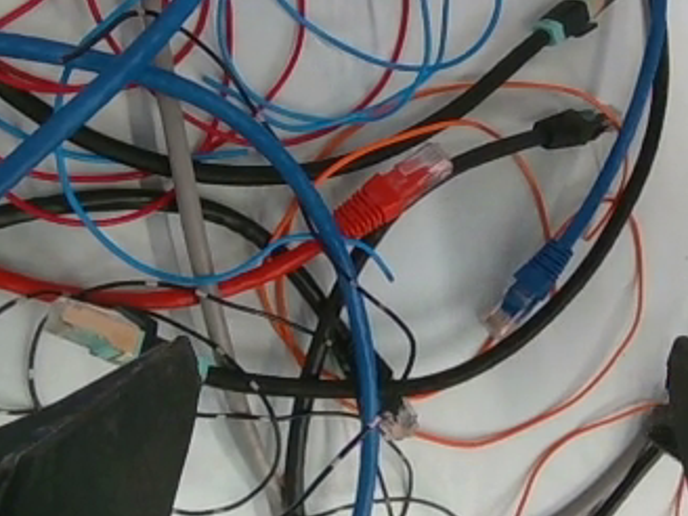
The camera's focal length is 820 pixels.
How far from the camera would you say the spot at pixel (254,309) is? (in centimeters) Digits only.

26.6

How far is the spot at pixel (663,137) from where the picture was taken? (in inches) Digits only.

13.6

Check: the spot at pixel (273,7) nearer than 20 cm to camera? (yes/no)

No

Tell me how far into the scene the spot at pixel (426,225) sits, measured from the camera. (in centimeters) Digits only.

29.5

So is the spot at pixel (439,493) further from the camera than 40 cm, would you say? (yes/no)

No

